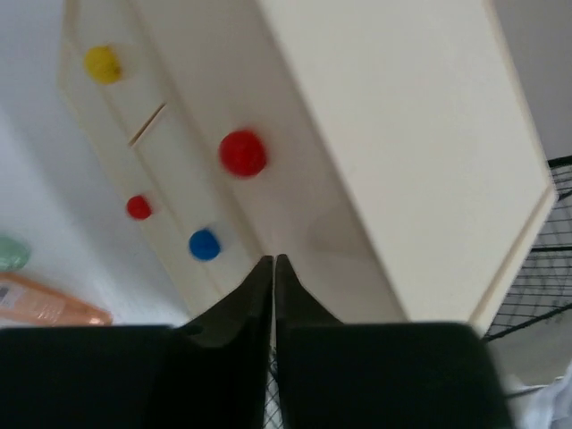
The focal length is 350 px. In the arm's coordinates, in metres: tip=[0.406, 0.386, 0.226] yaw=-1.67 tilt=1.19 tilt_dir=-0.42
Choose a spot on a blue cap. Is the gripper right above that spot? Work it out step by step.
Blue cap: pixel (203, 243)
Spot straight below the gripper: (143, 277)
Offset right in the image ≈ -0.002 m
Offset up in the image ≈ 0.015 m
Image right, in the arm's axes = (cos(yaw), sin(yaw)) = (cos(-1.67), sin(-1.67)) = (-0.099, -0.995)
Image up, in the arm's axes = (-sin(yaw), cos(yaw)) = (0.995, -0.099)
Move = offset right × image right + offset up × image up = -0.002 × (-0.099, -0.995) + 0.015 × (0.995, -0.099) = (0.015, 0.001) m
New position = tip + move = (0.406, 0.386) + (0.015, 0.001) = (0.421, 0.387) m
Length of the move = √(0.015² + 0.001²) = 0.015 m
Lined up (within 0.02 m)? 0.015 < 0.02, so yes
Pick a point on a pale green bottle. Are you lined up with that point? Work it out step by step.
Pale green bottle: pixel (14, 254)
Spot straight below the gripper: (143, 277)
Offset right in the image ≈ -0.089 m
Offset up in the image ≈ 0.013 m
Image right, in the arm's axes = (cos(yaw), sin(yaw)) = (cos(-1.67), sin(-1.67)) = (-0.099, -0.995)
Image up, in the arm's axes = (-sin(yaw), cos(yaw)) = (0.995, -0.099)
Move = offset right × image right + offset up × image up = -0.089 × (-0.099, -0.995) + 0.013 × (0.995, -0.099) = (0.022, 0.087) m
New position = tip + move = (0.406, 0.386) + (0.022, 0.087) = (0.428, 0.473) m
Length of the move = √(0.022² + 0.087²) = 0.090 m
Lined up (within 0.02 m)? 0.090 ≥ 0.02, so no
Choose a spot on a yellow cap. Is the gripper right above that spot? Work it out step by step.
Yellow cap: pixel (102, 64)
Spot straight below the gripper: (143, 277)
Offset right in the image ≈ -0.064 m
Offset up in the image ≈ 0.101 m
Image right, in the arm's axes = (cos(yaw), sin(yaw)) = (cos(-1.67), sin(-1.67)) = (-0.099, -0.995)
Image up, in the arm's axes = (-sin(yaw), cos(yaw)) = (0.995, -0.099)
Move = offset right × image right + offset up × image up = -0.064 × (-0.099, -0.995) + 0.101 × (0.995, -0.099) = (0.107, 0.054) m
New position = tip + move = (0.406, 0.386) + (0.107, 0.054) = (0.513, 0.440) m
Length of the move = √(0.107² + 0.054²) = 0.120 m
Lined up (within 0.02 m)? 0.120 ≥ 0.02, so no
